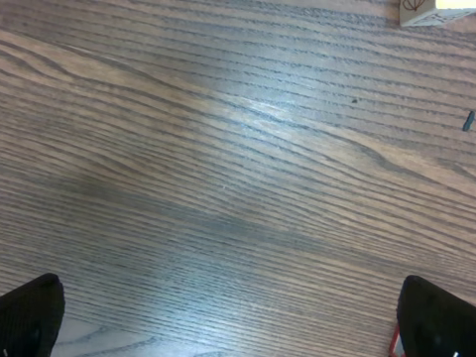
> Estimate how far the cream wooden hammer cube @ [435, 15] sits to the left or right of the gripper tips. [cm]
11.4 cm right.
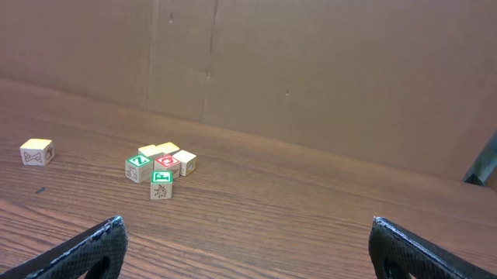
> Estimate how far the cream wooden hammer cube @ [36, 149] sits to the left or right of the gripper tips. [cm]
31.7 cm left.
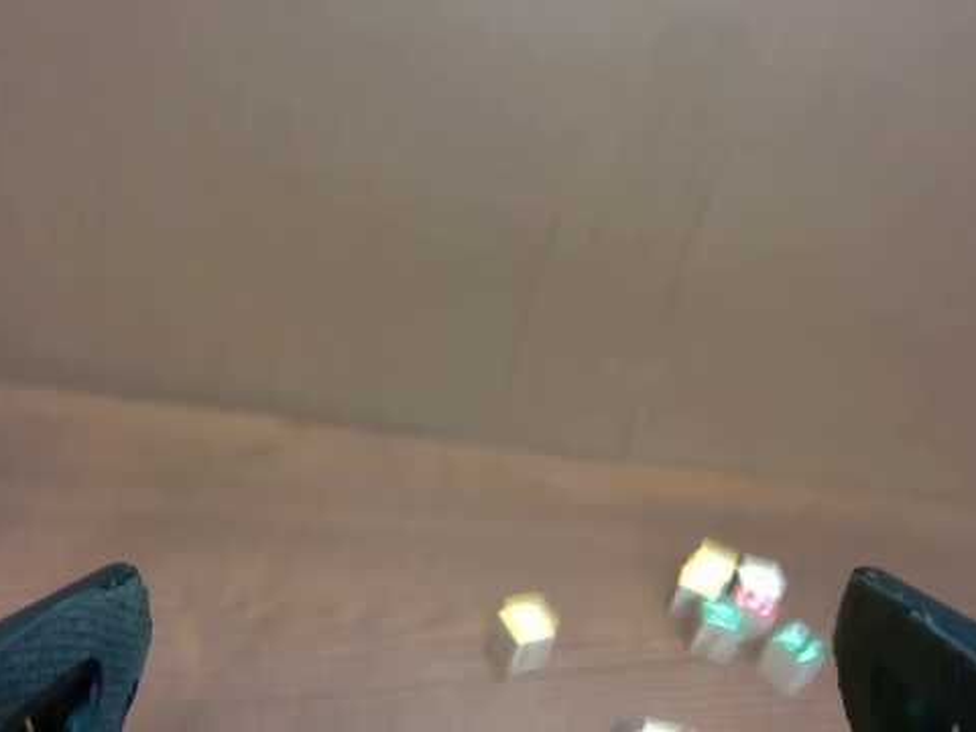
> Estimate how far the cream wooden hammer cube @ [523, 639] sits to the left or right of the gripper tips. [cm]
2.7 cm right.
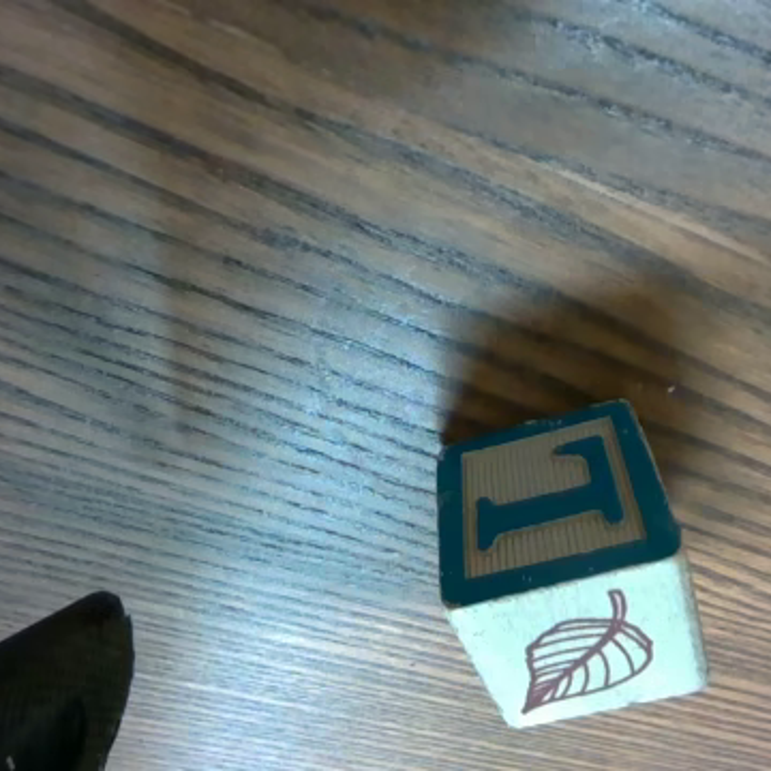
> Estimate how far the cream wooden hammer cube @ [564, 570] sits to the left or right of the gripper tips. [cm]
1.3 cm right.
